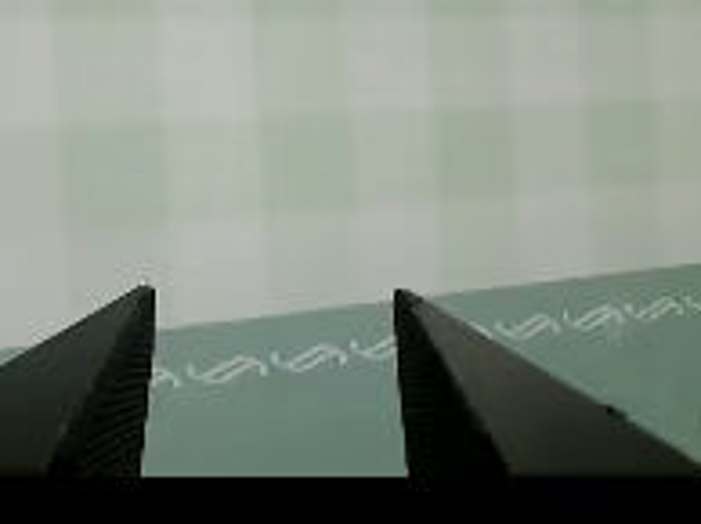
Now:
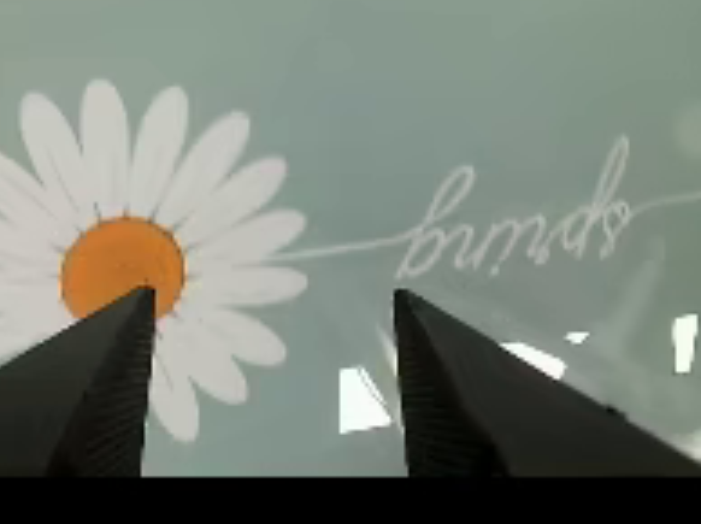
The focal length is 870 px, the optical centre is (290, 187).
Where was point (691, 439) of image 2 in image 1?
out of view
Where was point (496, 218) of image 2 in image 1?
out of view
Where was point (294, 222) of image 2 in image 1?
out of view
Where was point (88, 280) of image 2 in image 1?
out of view
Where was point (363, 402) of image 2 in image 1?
out of view
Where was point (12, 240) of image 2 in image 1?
out of view
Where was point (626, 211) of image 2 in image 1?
out of view
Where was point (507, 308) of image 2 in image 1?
out of view
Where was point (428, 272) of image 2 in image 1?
out of view
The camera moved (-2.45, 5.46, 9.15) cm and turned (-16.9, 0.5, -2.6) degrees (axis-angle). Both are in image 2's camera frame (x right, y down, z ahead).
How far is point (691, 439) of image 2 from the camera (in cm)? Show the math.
In image 1: out of view, so can't triangulate
Depth ≈ 37.5 cm
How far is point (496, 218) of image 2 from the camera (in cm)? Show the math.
In image 1: out of view, so can't triangulate
Depth ≈ 31.2 cm
